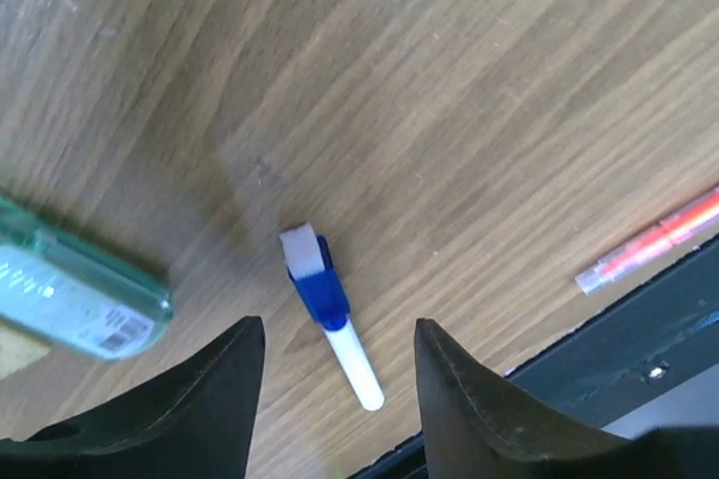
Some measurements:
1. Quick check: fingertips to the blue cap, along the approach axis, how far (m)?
0.009 meters
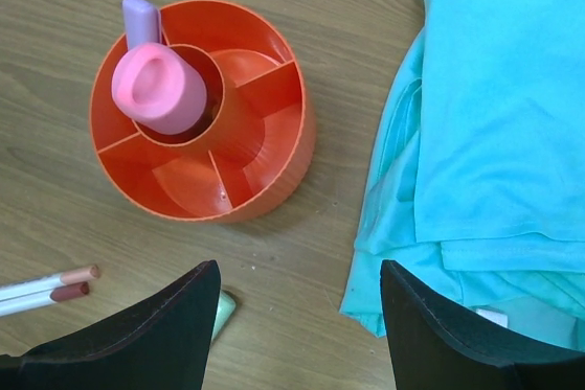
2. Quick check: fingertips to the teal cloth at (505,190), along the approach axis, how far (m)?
0.137 meters
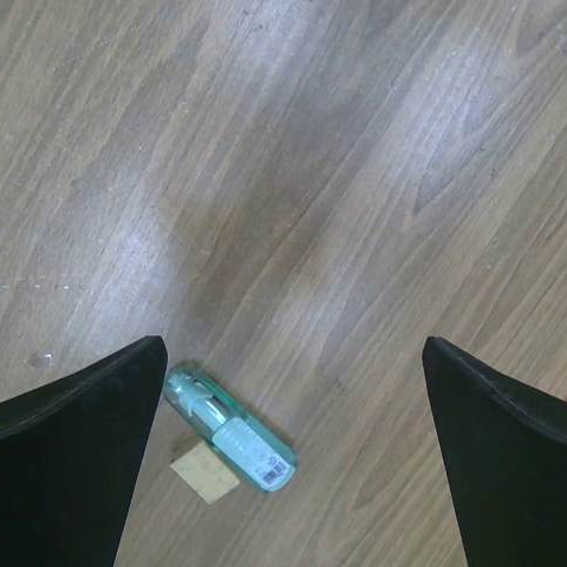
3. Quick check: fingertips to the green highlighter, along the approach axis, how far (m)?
0.010 meters
